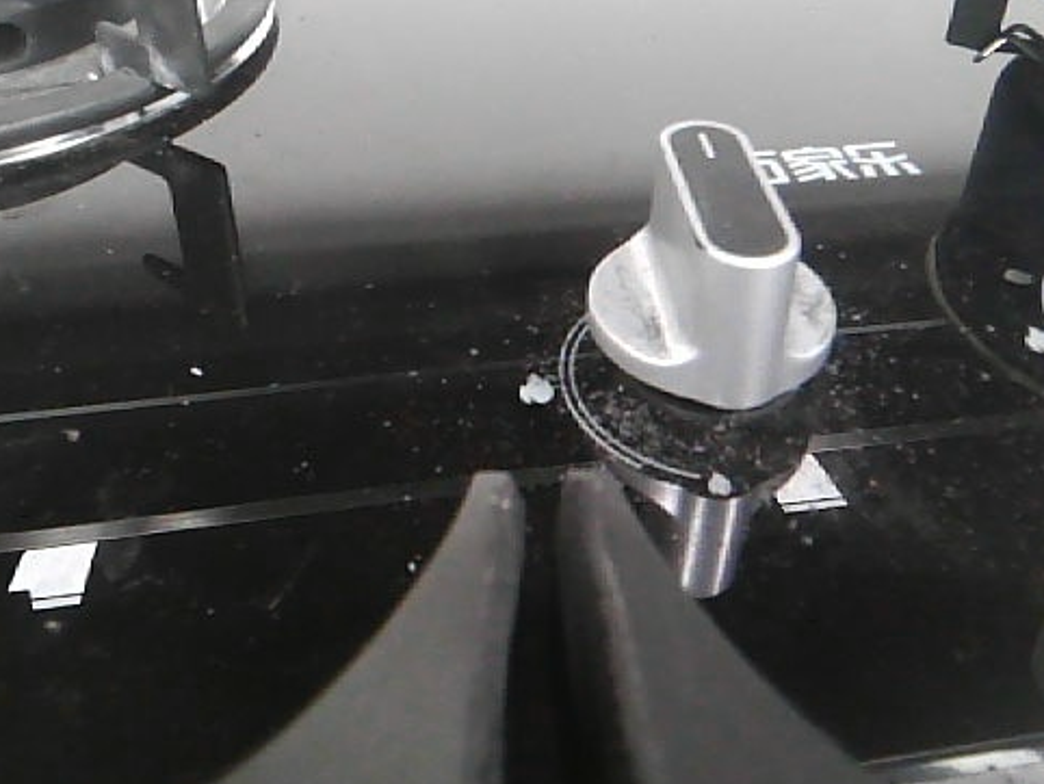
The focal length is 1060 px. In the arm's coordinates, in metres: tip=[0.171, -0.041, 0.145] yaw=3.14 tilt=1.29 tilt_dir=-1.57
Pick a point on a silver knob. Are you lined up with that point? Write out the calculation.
Silver knob: at (720, 273)
Spot straight below the gripper: (537, 735)
Error right in the picture ≈ 0.027 m
Error up in the picture ≈ 0.053 m
Picture right, in the arm's axes = (cos(yaw), sin(yaw)) = (cos(3.14), sin(3.14)) = (-1.000, 0.002)
Picture up, in the arm's axes = (-sin(yaw), cos(yaw)) = (-0.002, -1.000)
Move = error right × picture right + error up × picture up = 0.027 × (-1.000, 0.002) + 0.053 × (-0.002, -1.000) = (-0.027, -0.053) m
Target = tip + move = (0.171, -0.041) + (-0.027, -0.053) = (0.144, -0.094) m
Length of the move = √((-0.027)² + (-0.053)²) = 0.059 m
Lined up (within 0.02 m)? 0.059 ≥ 0.02, so no
